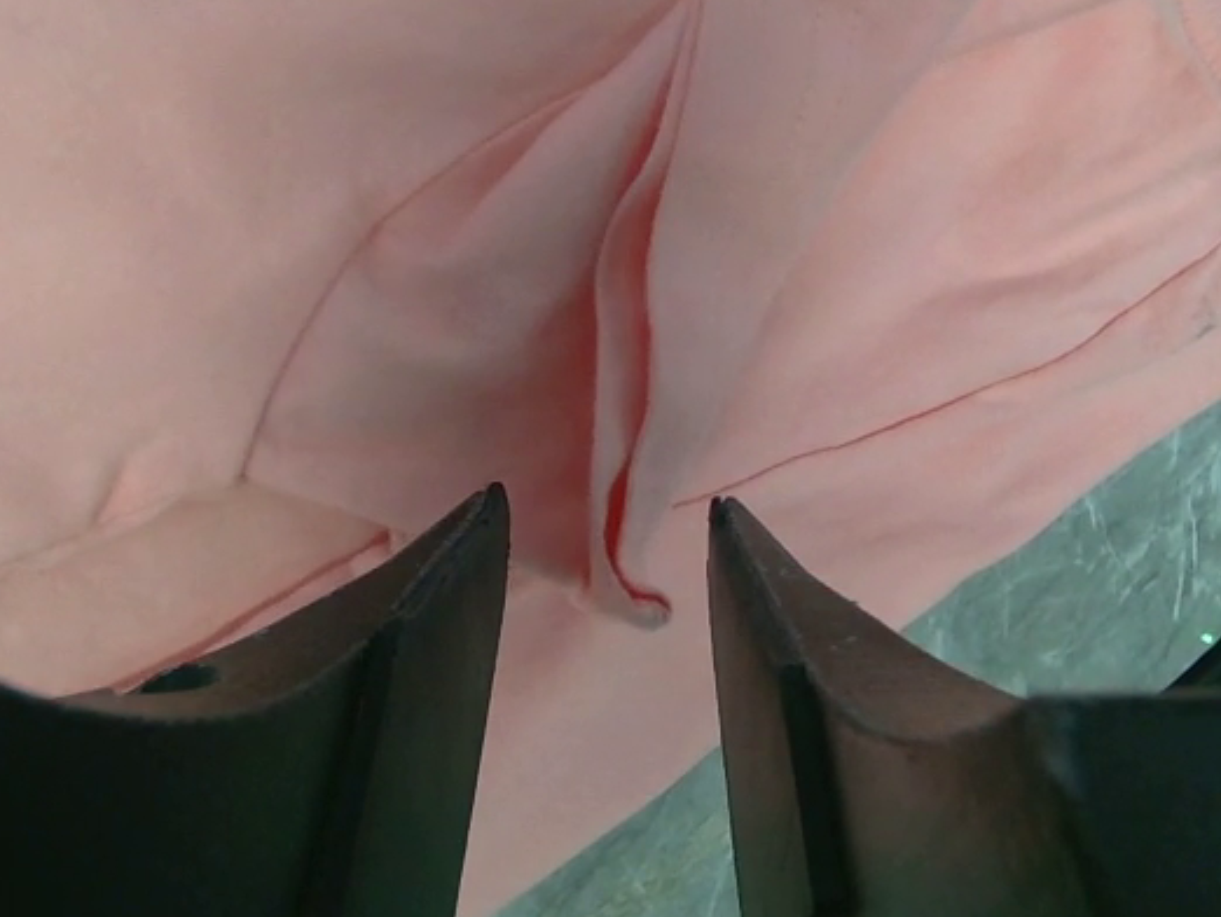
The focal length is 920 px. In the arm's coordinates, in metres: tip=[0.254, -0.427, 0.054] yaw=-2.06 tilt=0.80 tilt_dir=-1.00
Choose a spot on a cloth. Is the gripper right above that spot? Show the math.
Cloth: pixel (829, 178)
Spot straight below the gripper: (535, 463)
Offset right in the image ≈ 0.051 m
Offset up in the image ≈ 0.055 m
Image right, in the arm's axes = (cos(yaw), sin(yaw)) = (cos(-2.06), sin(-2.06)) = (-0.470, -0.883)
Image up, in the arm's axes = (-sin(yaw), cos(yaw)) = (0.883, -0.470)
Move = offset right × image right + offset up × image up = 0.051 × (-0.470, -0.883) + 0.055 × (0.883, -0.470) = (0.025, -0.071) m
New position = tip + move = (0.254, -0.427) + (0.025, -0.071) = (0.279, -0.498) m
Distance to move = √(0.025² + (-0.071)²) = 0.075 m
Lined up (within 0.02 m)? 0.075 ≥ 0.02, so no
